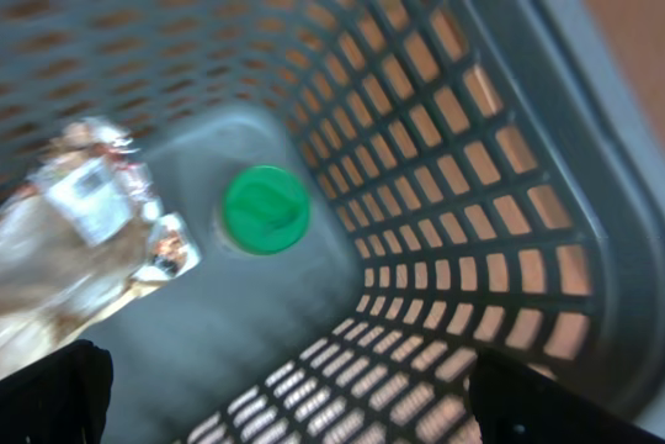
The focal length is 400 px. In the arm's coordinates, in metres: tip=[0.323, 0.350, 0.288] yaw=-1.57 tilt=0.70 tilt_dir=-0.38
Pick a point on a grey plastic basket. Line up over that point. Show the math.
Grey plastic basket: at (451, 104)
Where the gripper would land: (191, 314)
Offset right in the image ≈ 0.121 m
Offset up in the image ≈ 0.124 m
Image right, in the arm's axes = (cos(yaw), sin(yaw)) = (cos(-1.57), sin(-1.57)) = (0.001, -1.000)
Image up, in the arm's axes = (-sin(yaw), cos(yaw)) = (1.000, 0.001)
Move = offset right × image right + offset up × image up = 0.121 × (0.001, -1.000) + 0.124 × (1.000, 0.001) = (0.124, -0.121) m
Goal = tip + move = (0.323, 0.350) + (0.124, -0.121) = (0.447, 0.229) m
Distance to move = √(0.124² + (-0.121)²) = 0.173 m
Lined up before moving (within 0.02 m)? 0.173 ≥ 0.02, so no
